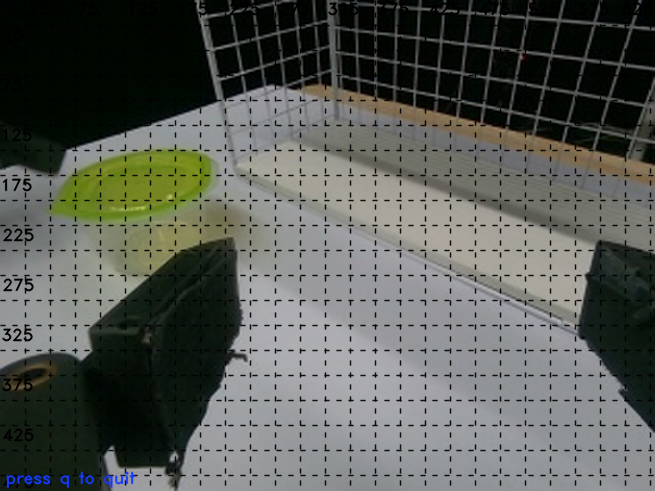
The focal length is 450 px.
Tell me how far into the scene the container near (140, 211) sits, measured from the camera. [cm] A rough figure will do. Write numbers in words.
Thirty centimetres
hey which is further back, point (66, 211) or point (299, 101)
Point (299, 101)
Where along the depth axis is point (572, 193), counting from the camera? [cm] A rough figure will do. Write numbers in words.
Thirty-seven centimetres
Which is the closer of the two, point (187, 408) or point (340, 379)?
Point (187, 408)
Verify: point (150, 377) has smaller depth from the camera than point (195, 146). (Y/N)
Y
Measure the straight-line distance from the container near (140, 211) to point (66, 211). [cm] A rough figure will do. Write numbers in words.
Five centimetres
